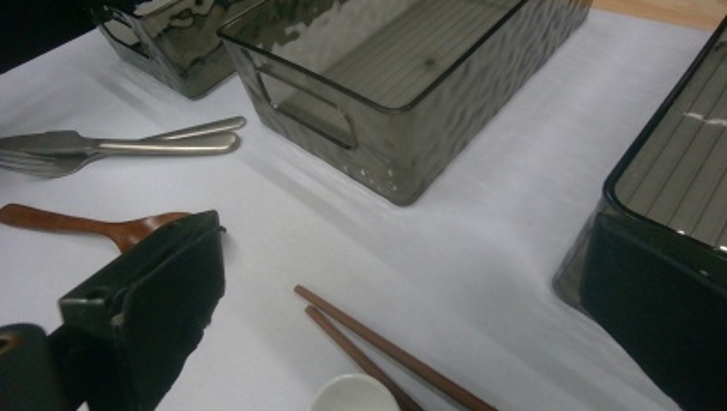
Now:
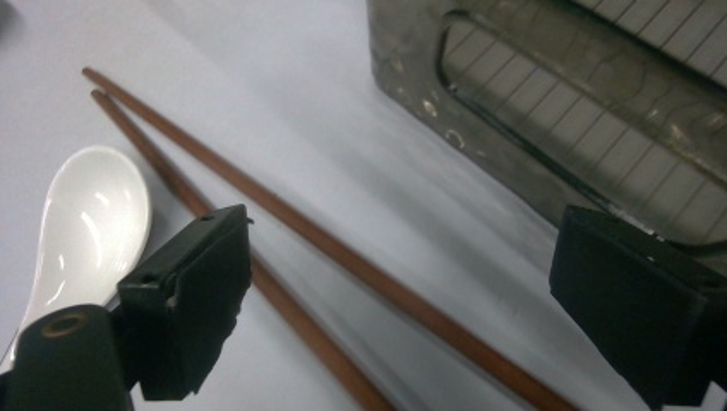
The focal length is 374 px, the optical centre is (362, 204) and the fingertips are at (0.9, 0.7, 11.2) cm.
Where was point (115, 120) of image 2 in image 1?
[330, 334]
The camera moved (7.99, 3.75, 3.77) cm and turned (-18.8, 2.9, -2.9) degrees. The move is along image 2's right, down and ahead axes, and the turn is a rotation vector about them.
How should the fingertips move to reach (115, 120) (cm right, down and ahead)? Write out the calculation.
In image 1: (330, 334)
Lens distortion: small
Corrected for the turn = (330, 334) rotated by (18.8, -2.9, 2.9) degrees = (310, 205)
Parallax in x = 310 − 115 = 195 px
Pixels from centre = 310 − 362 = -52 px
Depth = (focal length × move right − pixels from centre × move ahead) ÷ parallax = (374 × 7.99 − (-52) × 3.77) ÷ 195 = (2988.26 − (-196.04)) ÷ 195 = 3184.3 ÷ 195 = 16.3 cm
Right of the camera = (x − centre x) × depth ÷ focal length = (115 − 362) × 16.3 ÷ 374 = -10.8 cm
Down from the camera = (y − centre y) × depth ÷ focal length = (120 − 204) × 16.3 ÷ 374 = -3.7 cm
Offset = (right, down, depth) − fingertips = (-10.8, -3.7, 16.3) − (0.9, 0.7, 11.2) = (-11.7, -4.4, 5.1) cm
Between the fingers? no
